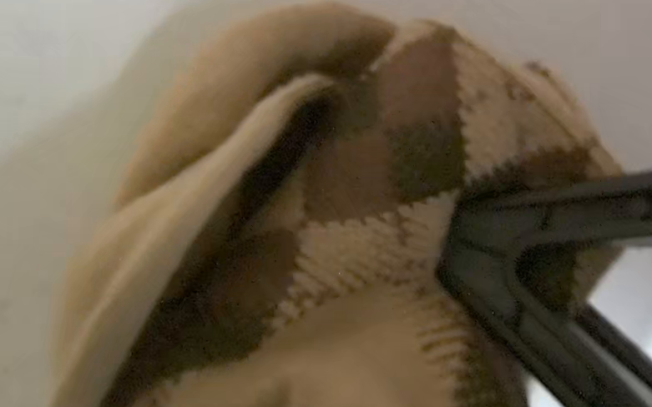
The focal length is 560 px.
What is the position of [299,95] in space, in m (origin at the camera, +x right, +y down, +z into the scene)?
(-0.004, -0.016, 0.085)

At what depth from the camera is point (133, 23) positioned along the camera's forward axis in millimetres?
100

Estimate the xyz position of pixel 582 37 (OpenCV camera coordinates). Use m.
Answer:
(0.057, -0.035, 0.120)

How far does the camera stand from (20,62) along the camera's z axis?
3.87 inches

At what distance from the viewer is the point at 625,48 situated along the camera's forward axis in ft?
0.402

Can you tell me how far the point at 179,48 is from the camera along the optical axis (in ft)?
0.337

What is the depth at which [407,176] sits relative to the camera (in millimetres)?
78

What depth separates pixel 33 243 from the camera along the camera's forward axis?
10.5cm

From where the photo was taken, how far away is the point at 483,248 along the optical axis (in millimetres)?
82

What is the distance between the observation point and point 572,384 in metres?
0.078

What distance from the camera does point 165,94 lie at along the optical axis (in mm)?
104
